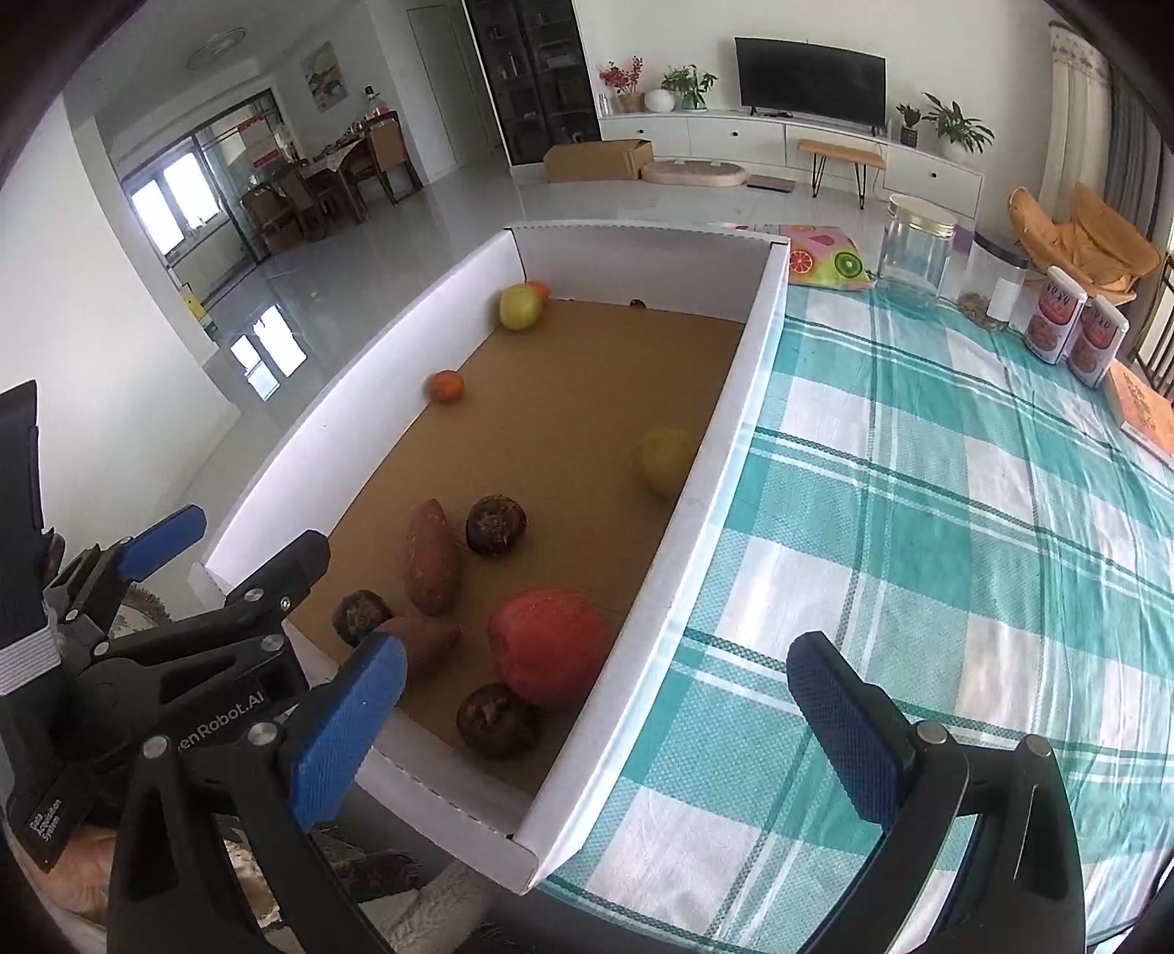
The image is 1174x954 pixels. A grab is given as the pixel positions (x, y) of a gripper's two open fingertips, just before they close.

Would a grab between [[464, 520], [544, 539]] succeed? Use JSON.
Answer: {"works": true}

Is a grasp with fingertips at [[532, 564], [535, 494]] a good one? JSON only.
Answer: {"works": false, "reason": "slips"}

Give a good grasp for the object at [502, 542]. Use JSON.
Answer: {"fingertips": [[459, 559], [537, 509]]}

